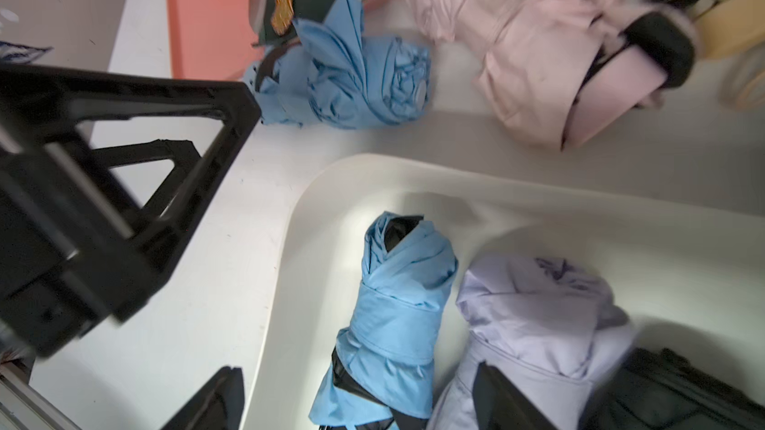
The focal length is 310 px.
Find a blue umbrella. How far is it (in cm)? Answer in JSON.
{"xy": [373, 402], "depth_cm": 16.7}
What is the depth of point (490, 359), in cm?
16.4
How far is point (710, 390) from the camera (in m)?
0.142
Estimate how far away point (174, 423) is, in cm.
7.1
